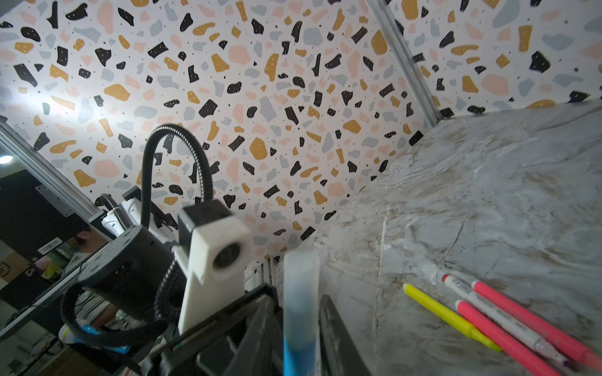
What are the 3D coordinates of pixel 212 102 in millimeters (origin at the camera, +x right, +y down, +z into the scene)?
(-256, -237, 644)

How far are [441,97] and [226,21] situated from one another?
2.294ft

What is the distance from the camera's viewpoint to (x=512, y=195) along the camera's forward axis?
0.344 metres

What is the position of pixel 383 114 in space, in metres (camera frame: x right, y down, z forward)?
(0.297, -0.229, 0.724)

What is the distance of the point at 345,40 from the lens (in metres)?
0.666

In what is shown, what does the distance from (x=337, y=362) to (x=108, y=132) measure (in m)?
0.801

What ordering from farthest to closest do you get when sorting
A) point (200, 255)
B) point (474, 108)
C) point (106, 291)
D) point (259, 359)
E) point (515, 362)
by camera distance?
point (474, 108), point (515, 362), point (106, 291), point (200, 255), point (259, 359)

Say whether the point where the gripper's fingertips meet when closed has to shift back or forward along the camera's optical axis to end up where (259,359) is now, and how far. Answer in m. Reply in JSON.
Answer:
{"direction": "back", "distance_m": 0.032}

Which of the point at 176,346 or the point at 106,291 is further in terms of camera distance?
the point at 106,291

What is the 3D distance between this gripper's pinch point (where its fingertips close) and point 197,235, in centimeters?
6.9

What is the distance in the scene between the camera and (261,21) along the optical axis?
0.628 m

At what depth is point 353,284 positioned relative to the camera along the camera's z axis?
16.38 inches

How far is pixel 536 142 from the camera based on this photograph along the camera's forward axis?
390mm

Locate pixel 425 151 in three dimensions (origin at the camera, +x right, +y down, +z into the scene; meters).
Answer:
(0.372, -0.092, 0.609)

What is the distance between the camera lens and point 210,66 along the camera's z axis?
2.060 feet

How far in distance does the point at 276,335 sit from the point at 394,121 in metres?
0.753

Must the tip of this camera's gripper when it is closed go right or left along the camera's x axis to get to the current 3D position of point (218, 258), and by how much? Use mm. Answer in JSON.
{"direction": "left", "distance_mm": 46}

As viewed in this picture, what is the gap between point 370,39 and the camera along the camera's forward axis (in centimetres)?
67.3

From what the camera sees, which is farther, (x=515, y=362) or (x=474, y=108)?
(x=474, y=108)

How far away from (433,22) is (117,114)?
2.962ft

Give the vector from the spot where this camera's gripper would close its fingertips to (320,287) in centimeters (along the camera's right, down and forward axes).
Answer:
(5.5, 16.1, 37.6)

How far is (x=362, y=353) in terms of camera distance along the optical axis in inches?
12.17

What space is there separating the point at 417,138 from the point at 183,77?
2.583 ft

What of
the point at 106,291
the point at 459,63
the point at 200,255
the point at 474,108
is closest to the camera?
the point at 200,255

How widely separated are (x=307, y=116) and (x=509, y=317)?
610 millimetres

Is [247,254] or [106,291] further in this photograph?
[106,291]

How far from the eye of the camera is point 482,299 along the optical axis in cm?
25.4
